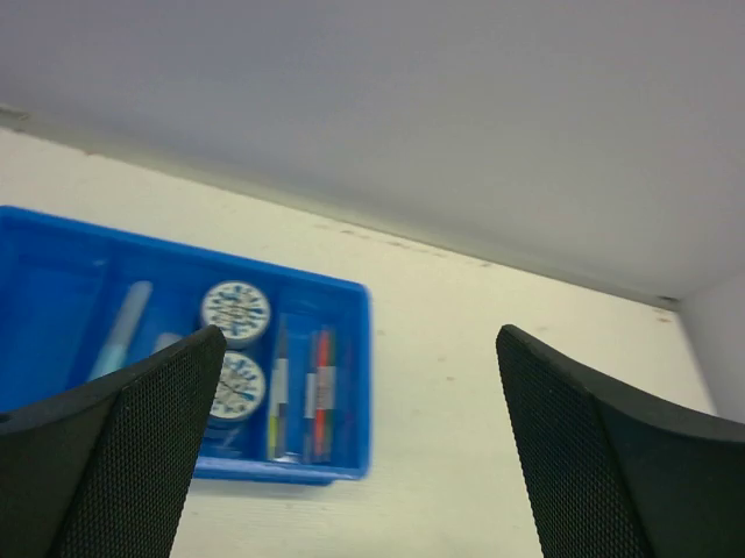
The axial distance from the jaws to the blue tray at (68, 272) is 9 in.
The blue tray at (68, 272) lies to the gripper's left.
